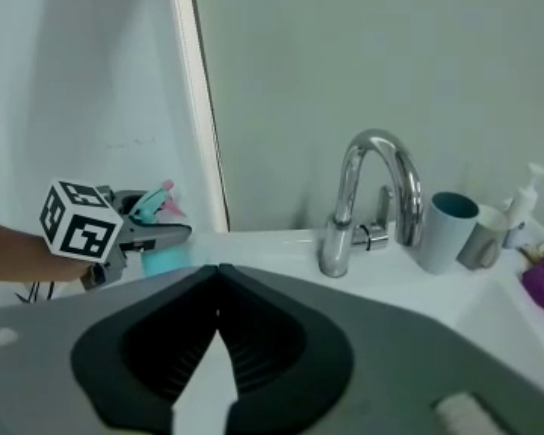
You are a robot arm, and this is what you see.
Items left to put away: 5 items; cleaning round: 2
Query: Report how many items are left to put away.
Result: There are 5 items left to put away.
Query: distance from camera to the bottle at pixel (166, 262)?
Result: 34.1 cm.
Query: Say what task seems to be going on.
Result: Someone seems to be using a hand-held gripper to pick up or put down an item at a bathroom sink.
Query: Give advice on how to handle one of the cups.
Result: Grip the cup gently around its sides and keep it upright so it doesn't tip over or spill.
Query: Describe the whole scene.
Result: A white sink with a shiny curved faucet stands in front of a pale wall or mirror, with cups and a pump bottle to the right. On the left, a hand-held gripper with a black-and-white marker cube is by a light blue and pink item. The dark jaws of another gripper fill the bottom of the view.
